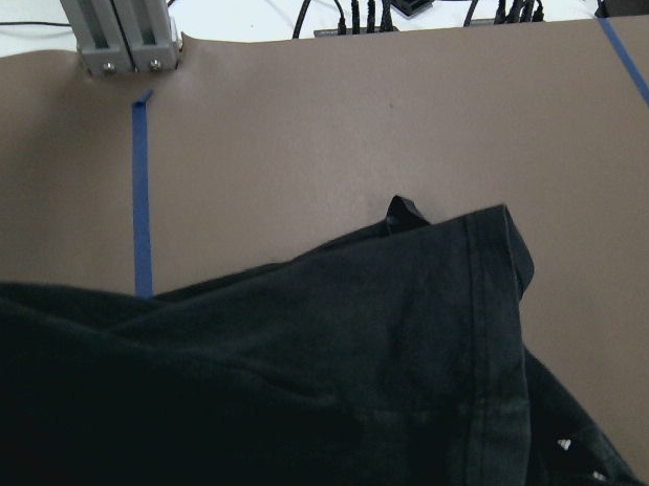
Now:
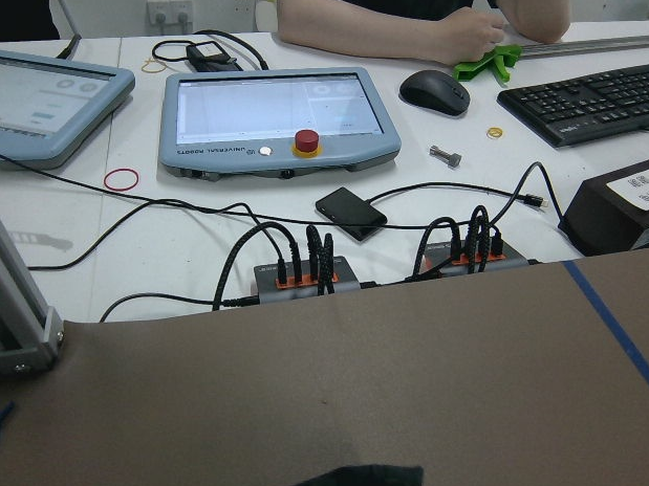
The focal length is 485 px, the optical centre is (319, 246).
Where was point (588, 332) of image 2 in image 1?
[609, 72]
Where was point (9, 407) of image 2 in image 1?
[150, 93]
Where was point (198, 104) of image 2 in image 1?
out of view
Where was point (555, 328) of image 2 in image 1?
[582, 67]
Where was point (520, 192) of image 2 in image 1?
out of view
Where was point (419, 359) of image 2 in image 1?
[468, 82]
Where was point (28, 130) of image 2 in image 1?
out of view
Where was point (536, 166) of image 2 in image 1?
out of view
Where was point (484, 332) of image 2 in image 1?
[523, 66]
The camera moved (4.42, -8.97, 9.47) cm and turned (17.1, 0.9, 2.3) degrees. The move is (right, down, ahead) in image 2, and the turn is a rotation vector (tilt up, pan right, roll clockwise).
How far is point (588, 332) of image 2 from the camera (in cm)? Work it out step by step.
Same point in image 1: (609, 72)
Lens distortion: small
Without the rotation = (609, 72) rotated by (-17.1, -0.9, -2.3) degrees = (578, 214)
Shift in y = 214 - 332 = -118 px
Pixels from centre = 214 - 246 = -32 px
Depth = (focal length * move down - pixels from centre * move ahead) / shift = (485 * (-8.97) - (-32) * 9.47) / (-118) = (-4350.45 - (-303.04)) / (-118) = -4047.41 / (-118) = 34.3 cm
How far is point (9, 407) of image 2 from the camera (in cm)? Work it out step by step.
Same point in image 1: (150, 93)
Lens distortion: small
Without the rotation = (150, 93) rotated by (-17.1, -0.9, -2.3) degrees = (146, 249)
Shift in y = 249 - 407 = -158 px
Pixels from centre = 249 - 246 = 3 px
Depth = (focal length * move down - pixels from centre * move ahead) / shift = (485 * (-8.97) - 3 * 9.47) / (-158) = (-4350.45 - 28.41) / (-158) = -4378.86 / (-158) = 27.7 cm
